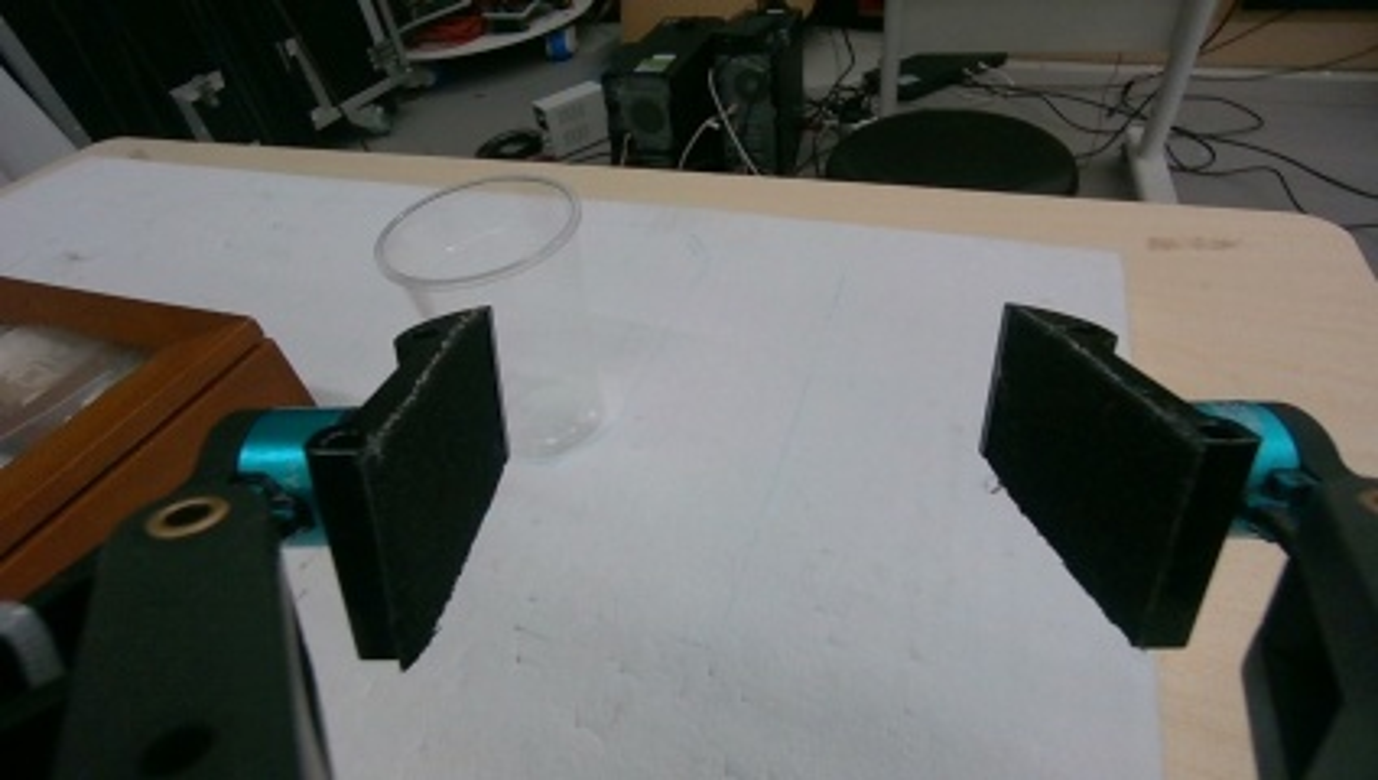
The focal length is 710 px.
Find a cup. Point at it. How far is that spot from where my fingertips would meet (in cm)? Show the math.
Where the fingertips would meet: pixel (744, 430), depth: about 11.2 cm
Cup: pixel (476, 248), depth: about 26.7 cm
Ahead = object depth - fingertip depth = 26.7 - 11.2 = 15.5 cm
Right of the fingertips: about -8.9 cm
Down from the fingertips: about -6.0 cm
Straight-line distance = sqrt(ahead^2 + right^2 + down^2) = sqrt(15.5^2 + (-8.9)^2 + (-6.0)^2) = 18.9 cm
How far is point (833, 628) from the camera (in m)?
0.219
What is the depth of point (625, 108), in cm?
159.9
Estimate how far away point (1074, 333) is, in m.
0.094
